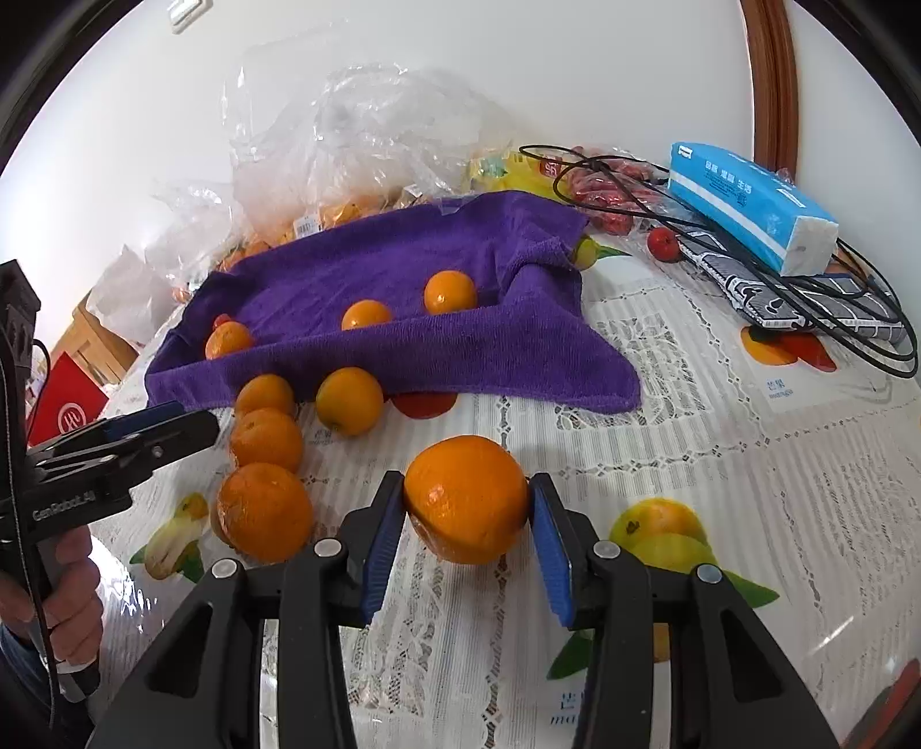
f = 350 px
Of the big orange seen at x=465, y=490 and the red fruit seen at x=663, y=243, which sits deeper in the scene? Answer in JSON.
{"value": "red fruit"}
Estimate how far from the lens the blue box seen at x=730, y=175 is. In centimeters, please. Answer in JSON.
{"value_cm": 18.3}
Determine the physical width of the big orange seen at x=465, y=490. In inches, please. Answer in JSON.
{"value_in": 1.5}
